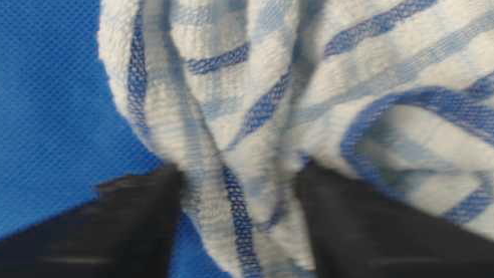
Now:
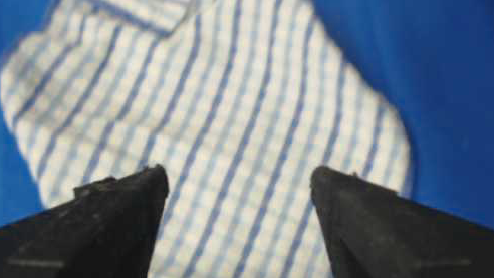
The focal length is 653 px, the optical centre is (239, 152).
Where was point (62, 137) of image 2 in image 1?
out of view
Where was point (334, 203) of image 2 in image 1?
on the gripper
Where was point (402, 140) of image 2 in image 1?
out of view
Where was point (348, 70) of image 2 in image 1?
out of view
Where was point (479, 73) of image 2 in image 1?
out of view
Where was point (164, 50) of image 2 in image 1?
out of view
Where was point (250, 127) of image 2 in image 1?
out of view
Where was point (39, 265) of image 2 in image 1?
on the gripper
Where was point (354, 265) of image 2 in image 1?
on the gripper
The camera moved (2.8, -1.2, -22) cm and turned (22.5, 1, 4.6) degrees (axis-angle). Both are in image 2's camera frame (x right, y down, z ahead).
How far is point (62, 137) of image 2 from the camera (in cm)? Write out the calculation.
Same point in image 1: out of view, so can't triangulate
Depth ~ 39.6 cm
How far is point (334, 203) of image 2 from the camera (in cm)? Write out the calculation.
Same point in image 1: it moves with the camera, so can't triangulate
Depth ~ 13.7 cm
